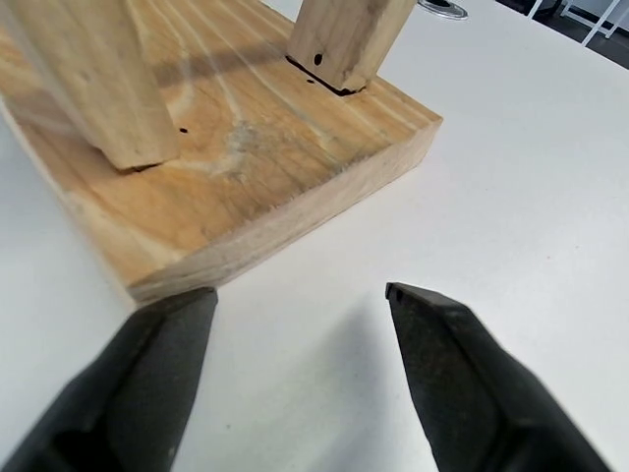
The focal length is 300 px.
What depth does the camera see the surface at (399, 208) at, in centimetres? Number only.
15.5
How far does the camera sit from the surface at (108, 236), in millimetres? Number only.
86
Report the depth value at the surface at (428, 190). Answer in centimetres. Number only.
16.7
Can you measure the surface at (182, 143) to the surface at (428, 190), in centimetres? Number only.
12.7
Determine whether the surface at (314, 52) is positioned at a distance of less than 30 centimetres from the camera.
Yes
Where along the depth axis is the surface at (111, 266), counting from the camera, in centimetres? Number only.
8.1
